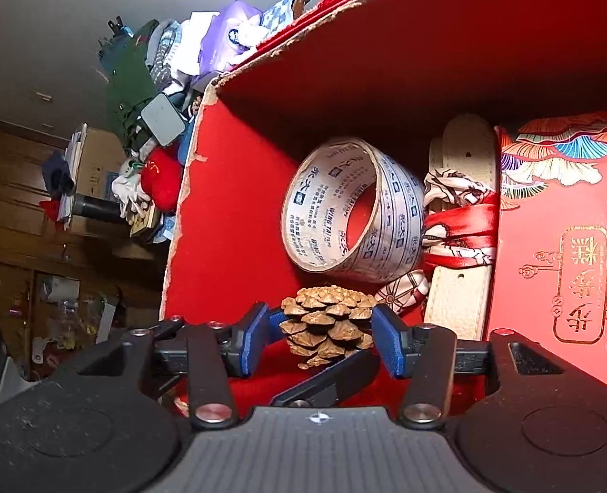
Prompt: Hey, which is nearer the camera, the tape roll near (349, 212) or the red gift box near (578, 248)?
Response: red gift box

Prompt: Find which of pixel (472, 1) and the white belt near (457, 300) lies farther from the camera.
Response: white belt near (457, 300)

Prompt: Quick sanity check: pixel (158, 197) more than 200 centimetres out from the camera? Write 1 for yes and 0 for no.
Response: 0

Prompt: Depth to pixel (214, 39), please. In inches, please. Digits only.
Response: 20.9

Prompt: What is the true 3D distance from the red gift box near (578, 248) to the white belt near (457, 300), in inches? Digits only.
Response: 2.7

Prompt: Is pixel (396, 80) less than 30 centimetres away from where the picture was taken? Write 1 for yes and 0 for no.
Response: 1

